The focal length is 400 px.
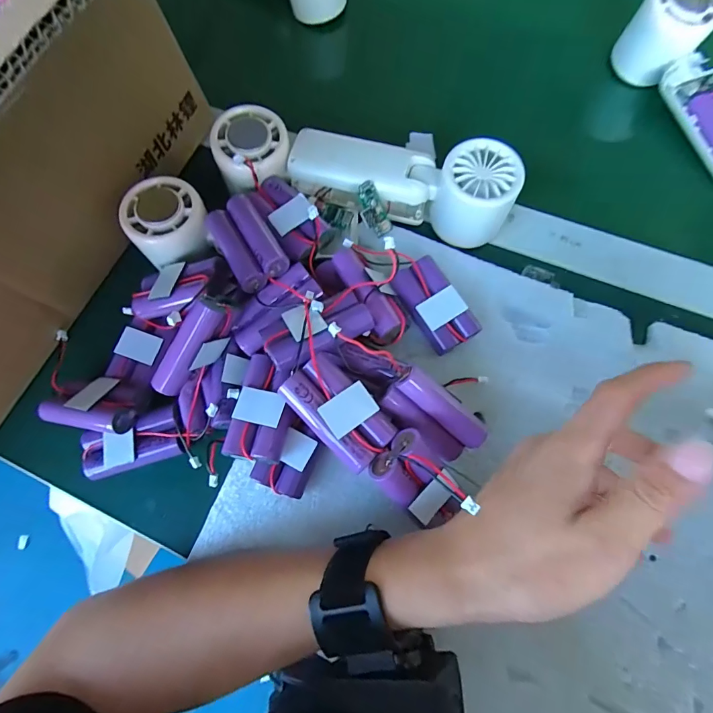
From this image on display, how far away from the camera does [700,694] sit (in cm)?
22.1

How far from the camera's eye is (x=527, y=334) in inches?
11.31

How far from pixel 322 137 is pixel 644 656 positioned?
40.1 centimetres

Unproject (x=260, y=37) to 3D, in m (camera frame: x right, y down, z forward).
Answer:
(-0.100, -0.332, 0.418)

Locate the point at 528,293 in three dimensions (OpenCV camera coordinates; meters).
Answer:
(0.127, -0.047, 0.296)

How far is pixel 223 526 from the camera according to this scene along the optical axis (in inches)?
10.46

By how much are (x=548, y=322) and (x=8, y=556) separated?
130.1 cm

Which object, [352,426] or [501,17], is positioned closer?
[352,426]

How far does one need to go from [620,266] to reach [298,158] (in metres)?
0.257

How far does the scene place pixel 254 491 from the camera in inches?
10.56

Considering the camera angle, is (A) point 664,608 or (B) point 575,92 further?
(B) point 575,92

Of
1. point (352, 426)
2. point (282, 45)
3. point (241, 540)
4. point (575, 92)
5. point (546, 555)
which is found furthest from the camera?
point (575, 92)

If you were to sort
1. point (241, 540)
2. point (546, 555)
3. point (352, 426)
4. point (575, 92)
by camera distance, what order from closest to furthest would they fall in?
point (546, 555), point (352, 426), point (241, 540), point (575, 92)

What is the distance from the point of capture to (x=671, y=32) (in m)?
0.318

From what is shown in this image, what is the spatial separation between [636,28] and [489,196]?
22.9 cm

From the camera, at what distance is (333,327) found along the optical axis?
0.777ft

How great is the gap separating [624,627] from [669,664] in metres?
0.028

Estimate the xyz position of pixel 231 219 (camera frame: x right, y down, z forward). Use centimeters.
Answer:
(-8.7, -9.5, 27.9)

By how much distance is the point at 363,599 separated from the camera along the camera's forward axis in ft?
0.588

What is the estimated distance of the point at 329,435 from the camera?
219mm

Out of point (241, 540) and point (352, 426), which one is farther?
point (241, 540)

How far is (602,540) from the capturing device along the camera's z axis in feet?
0.510

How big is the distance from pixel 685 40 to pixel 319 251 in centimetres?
33.9
